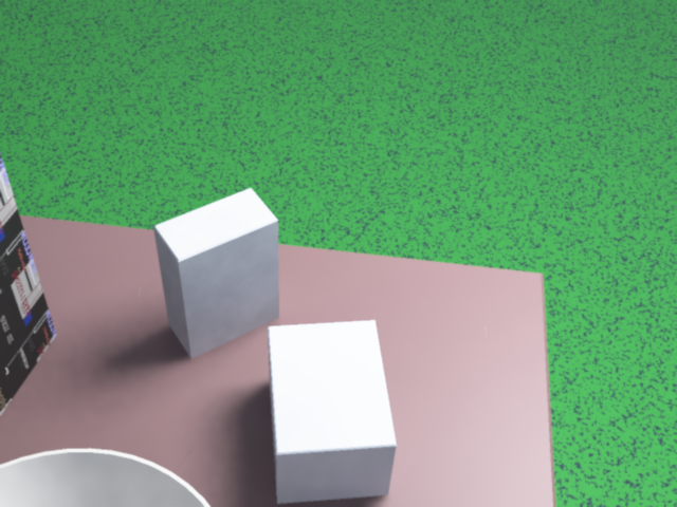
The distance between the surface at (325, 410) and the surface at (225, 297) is 3.8 in.
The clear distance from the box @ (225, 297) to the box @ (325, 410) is 1.4 in.
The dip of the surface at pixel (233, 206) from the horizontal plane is 0°.
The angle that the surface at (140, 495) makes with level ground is 58°.
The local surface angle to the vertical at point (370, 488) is 0°.
